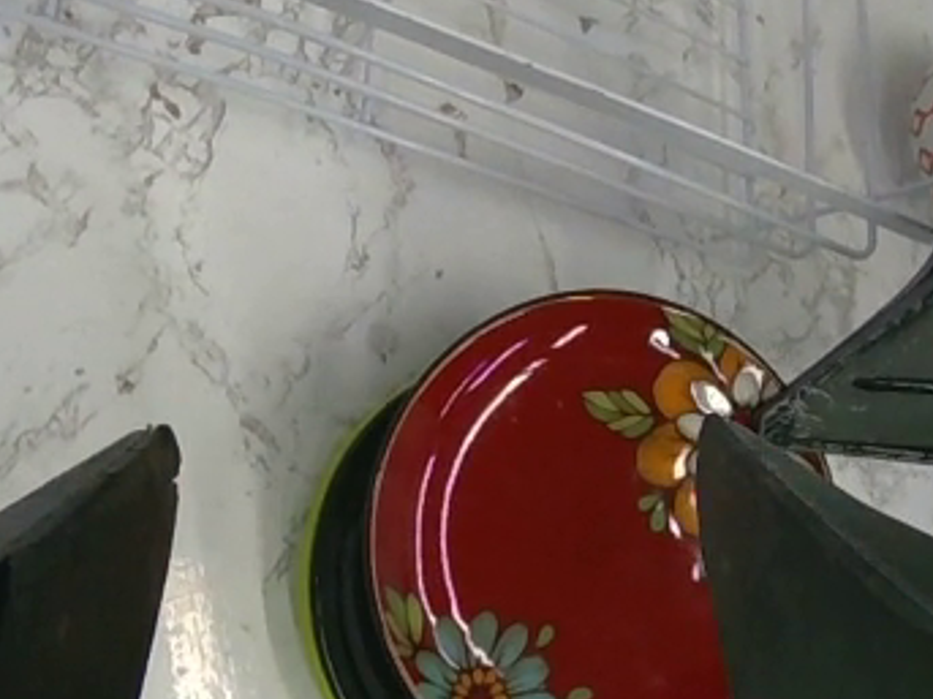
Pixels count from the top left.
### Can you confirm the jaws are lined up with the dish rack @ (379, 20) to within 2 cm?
No

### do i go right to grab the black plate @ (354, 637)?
No

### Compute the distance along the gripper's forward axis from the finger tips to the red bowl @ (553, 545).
8.2 cm

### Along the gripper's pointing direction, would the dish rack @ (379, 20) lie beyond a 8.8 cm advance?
Yes

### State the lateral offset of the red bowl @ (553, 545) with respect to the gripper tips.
3.7 cm to the right

